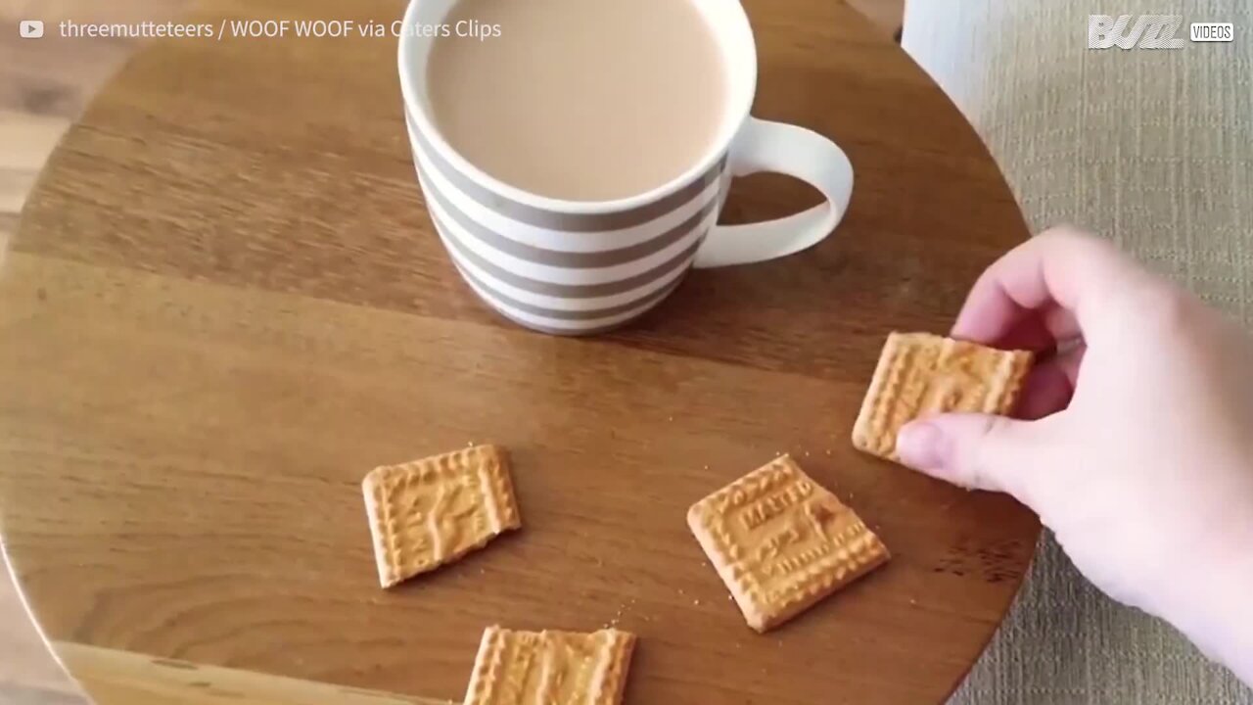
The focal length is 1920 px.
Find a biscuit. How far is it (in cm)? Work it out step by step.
Position in the image: (781, 540)
Endpoints: (688, 516), (886, 561)
Apparent size = √((886 − 688)² + (561 − 516)²) = 203 px
Actual size ≈ 6.1 cm
Distance from the camera = focal length × actual size / apparent size = 1920 × 6.1 / 203 = 57.7 cm
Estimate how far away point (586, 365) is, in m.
0.606
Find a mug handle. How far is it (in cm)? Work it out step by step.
Position in the image: (788, 162)
Endpoints: (724, 266), (821, 136)
Apparent size = √((821 − 724)² + (266 − 136)²) = 162 px
Actual size ≈ 4.8 cm
Distance from the camera = focal length × actual size / apparent size = 1920 × 4.8 / 162 = 56.9 cm
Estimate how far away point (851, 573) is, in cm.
57.2
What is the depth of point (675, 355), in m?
0.609
